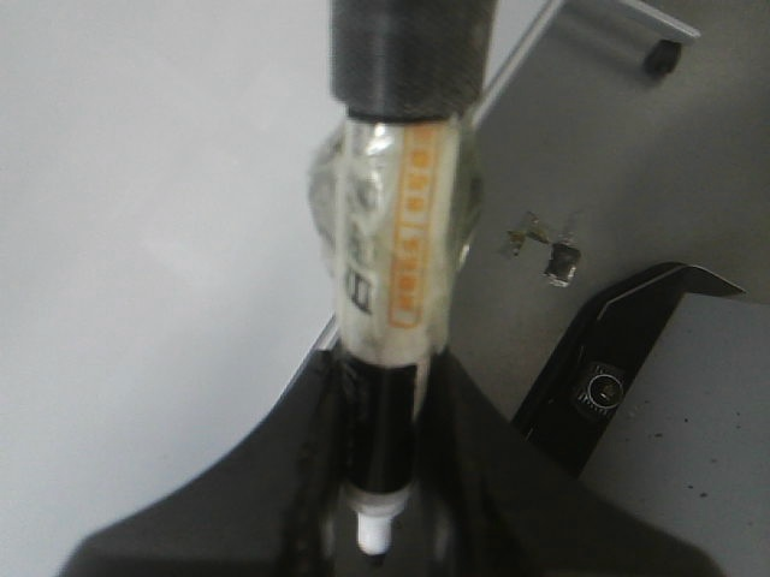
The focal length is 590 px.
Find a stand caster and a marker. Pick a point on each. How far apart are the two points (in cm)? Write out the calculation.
Stand caster: pixel (658, 54), depth ≈ 106.6 cm
Marker: pixel (391, 275), depth ≈ 9.1 cm
Offset across the image ≈ 61.4 cm
Depth offset = 106.6 - 9.1 = 97.5 cm
Distance = sqrt(offset across the image^2 + depth offset^2) = sqrt(61.4^2 + 97.5^2) = 115.2 cm
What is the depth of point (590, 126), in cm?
108.1
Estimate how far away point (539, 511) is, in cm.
7.0
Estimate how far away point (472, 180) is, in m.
0.09
